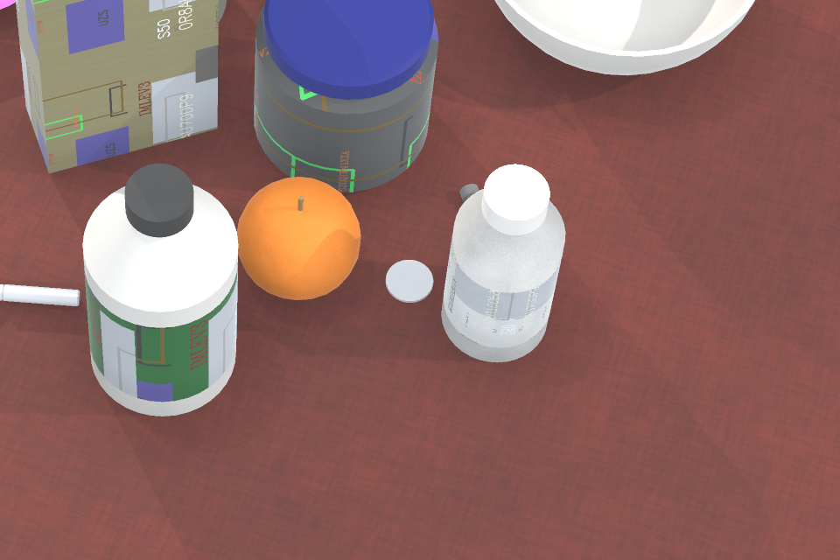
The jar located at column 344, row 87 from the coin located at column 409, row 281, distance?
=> Best guess: 11 centimetres.
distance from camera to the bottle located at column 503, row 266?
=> Estimated at 129 centimetres.
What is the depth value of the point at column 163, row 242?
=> The depth is 124 centimetres.
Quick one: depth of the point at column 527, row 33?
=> Its depth is about 141 centimetres.
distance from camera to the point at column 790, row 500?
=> It's about 133 centimetres away.
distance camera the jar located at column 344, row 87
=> About 132 centimetres.
